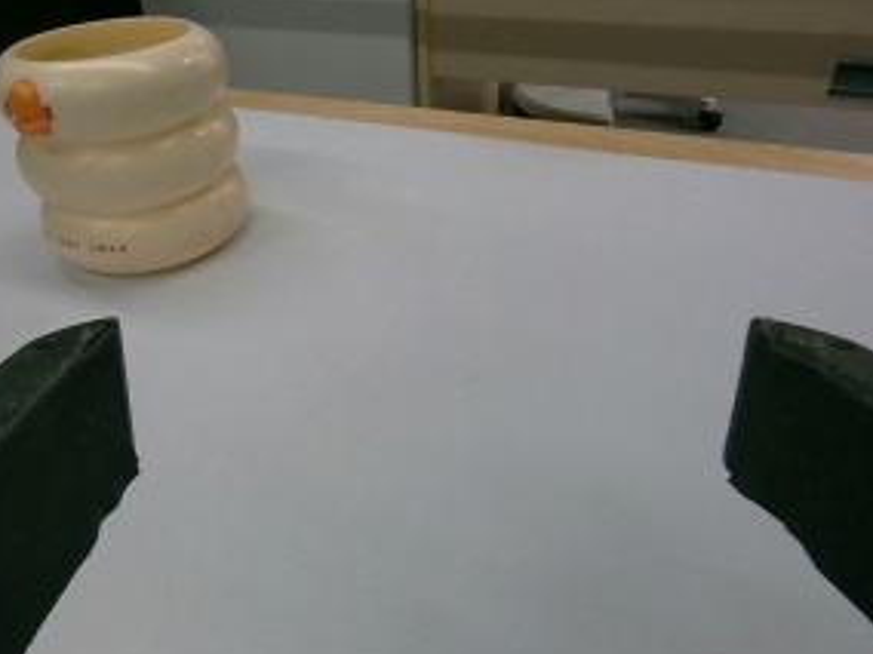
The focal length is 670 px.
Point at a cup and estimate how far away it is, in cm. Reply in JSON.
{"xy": [109, 84], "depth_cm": 26.4}
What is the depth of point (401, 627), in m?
0.167
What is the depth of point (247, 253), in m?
0.329
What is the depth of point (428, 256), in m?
0.314
